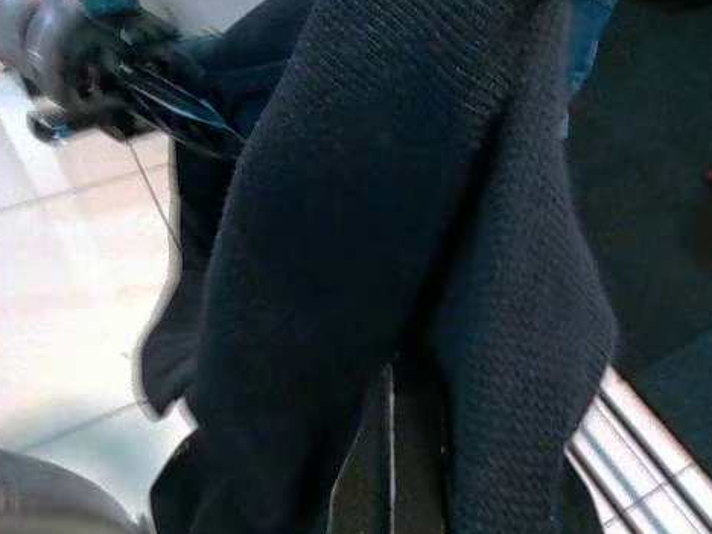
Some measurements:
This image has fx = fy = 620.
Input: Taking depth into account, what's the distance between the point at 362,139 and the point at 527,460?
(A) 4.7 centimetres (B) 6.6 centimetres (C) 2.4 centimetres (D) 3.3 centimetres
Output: (A)
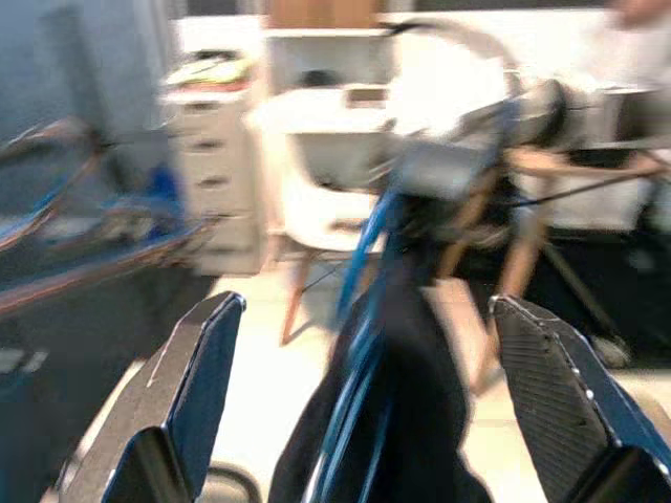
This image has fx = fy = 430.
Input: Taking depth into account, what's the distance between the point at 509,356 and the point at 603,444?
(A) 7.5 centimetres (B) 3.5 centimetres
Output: (B)
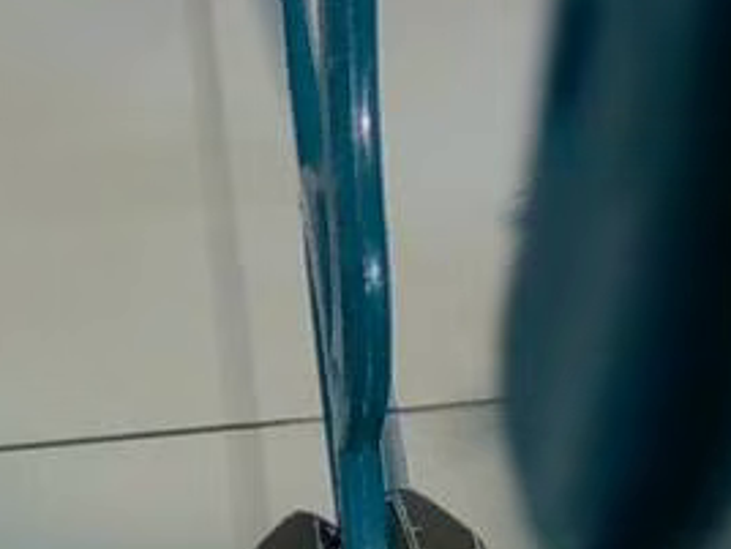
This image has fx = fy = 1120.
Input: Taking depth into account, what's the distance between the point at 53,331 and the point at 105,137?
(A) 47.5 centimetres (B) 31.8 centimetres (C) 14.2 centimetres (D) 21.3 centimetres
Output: (C)
